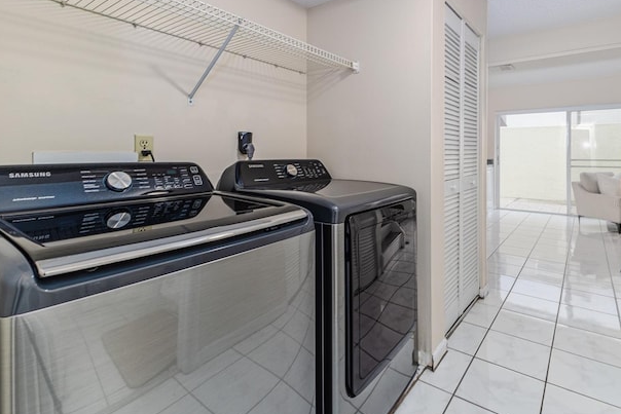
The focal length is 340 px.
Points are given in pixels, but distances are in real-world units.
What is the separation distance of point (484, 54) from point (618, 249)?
316cm

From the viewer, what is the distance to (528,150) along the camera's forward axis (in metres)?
6.88

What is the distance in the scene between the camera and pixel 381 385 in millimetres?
1408

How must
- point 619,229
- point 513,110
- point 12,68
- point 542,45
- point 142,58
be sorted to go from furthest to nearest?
point 513,110 → point 619,229 → point 542,45 → point 142,58 → point 12,68

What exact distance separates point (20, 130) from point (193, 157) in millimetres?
619

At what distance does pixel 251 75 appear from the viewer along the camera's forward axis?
1.84m

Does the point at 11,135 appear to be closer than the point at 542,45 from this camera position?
Yes

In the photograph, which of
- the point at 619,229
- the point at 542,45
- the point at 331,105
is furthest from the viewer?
the point at 619,229

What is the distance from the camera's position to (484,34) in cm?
238

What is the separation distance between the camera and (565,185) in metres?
6.28

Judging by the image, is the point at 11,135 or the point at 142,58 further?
the point at 142,58

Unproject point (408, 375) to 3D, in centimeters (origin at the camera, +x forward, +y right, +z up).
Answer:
(162, 46, -79)

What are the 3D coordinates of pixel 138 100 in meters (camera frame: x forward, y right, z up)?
(1.40, -0.69, 0.43)

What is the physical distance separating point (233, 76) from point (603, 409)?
7.41 ft

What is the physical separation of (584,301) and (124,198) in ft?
9.96

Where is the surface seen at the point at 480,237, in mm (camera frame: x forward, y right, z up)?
(2494, 1241, -225)

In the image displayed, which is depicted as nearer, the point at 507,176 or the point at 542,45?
the point at 542,45

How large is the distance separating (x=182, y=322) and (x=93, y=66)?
1.06 m

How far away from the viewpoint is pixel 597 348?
1.90 m

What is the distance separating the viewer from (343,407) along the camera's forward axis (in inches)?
47.6

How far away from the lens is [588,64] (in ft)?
15.1

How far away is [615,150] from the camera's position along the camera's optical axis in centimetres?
570

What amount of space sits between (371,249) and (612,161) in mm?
6653
